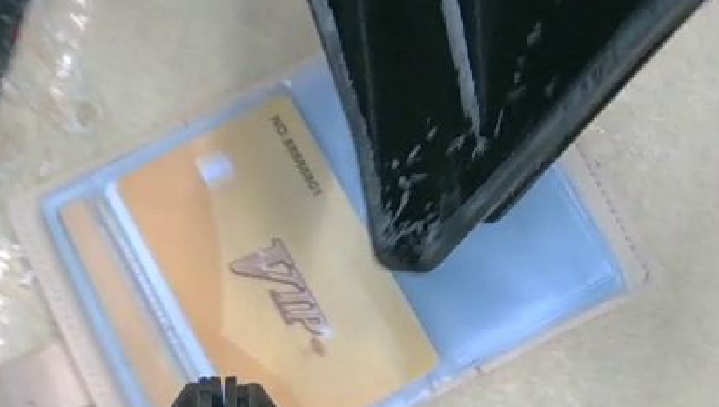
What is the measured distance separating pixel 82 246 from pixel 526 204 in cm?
12.8

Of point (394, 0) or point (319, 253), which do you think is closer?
point (394, 0)

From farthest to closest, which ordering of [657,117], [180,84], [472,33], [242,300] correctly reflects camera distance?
[657,117] > [180,84] > [242,300] > [472,33]

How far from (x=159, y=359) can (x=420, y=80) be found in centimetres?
11.9

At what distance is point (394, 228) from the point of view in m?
0.153

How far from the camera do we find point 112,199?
0.683 feet

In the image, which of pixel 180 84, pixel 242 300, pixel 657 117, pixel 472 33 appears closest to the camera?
pixel 472 33

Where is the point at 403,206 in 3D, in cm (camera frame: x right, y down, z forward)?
(0.8, 0.1, 15.0)

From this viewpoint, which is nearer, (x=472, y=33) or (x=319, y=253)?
(x=472, y=33)

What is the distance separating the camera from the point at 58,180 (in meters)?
0.214

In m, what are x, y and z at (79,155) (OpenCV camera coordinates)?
(-0.083, -0.014, 0.216)

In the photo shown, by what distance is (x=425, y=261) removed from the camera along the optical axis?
0.502ft

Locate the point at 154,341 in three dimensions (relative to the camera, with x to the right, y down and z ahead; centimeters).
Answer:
(-5.9, 4.0, 21.1)

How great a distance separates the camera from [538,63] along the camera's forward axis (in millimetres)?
128

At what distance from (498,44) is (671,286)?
0.446 ft

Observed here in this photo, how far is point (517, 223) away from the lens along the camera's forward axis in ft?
0.722

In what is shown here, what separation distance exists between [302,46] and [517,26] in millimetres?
113

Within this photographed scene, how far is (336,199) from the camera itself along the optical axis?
0.687 ft

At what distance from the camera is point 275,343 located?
0.657 ft

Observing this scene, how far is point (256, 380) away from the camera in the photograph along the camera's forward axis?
0.199 m

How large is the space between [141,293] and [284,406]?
0.166ft

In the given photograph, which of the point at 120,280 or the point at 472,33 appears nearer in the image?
the point at 472,33

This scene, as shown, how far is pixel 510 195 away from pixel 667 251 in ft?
0.375
